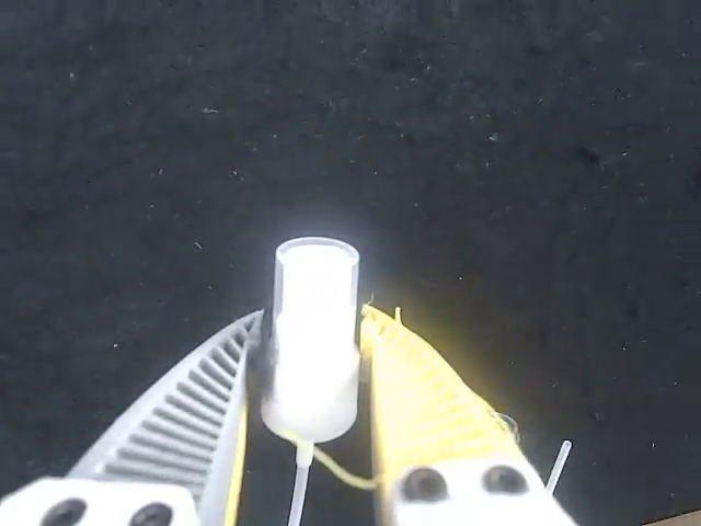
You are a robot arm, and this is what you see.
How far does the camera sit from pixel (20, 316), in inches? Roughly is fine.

about 6 in

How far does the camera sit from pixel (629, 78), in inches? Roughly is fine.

about 8 in

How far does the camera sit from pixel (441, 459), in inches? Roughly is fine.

about 3 in

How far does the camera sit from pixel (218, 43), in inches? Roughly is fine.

about 6 in

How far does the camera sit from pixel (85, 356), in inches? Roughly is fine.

about 6 in

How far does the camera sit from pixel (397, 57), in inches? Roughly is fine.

about 6 in

